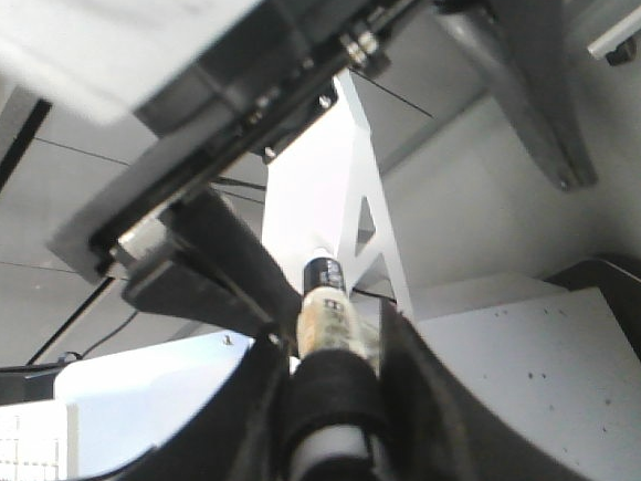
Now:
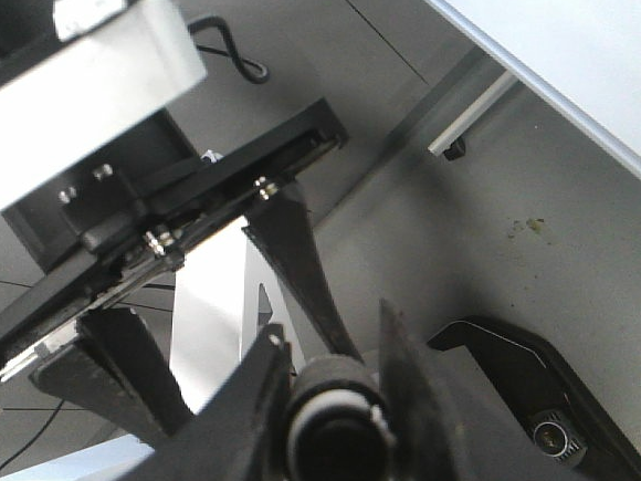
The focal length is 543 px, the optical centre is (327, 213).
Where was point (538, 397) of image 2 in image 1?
out of view
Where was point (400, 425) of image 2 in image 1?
on the gripper
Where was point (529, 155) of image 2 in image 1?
out of view
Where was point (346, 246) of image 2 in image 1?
[468, 158]
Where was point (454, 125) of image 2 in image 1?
[626, 21]
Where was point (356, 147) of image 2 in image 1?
hidden
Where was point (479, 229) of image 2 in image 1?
[636, 153]
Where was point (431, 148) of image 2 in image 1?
[591, 49]
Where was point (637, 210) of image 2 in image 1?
out of view
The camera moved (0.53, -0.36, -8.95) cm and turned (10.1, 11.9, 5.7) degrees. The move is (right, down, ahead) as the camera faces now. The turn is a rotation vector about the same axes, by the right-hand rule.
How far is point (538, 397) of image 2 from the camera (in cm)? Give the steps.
In image 1: out of view, so can't triangulate
Depth by eye ≈ 86.6 cm
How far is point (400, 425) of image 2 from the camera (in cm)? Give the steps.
In image 1: it moves with the camera, so can't triangulate
Depth by eye ≈ 7.4 cm
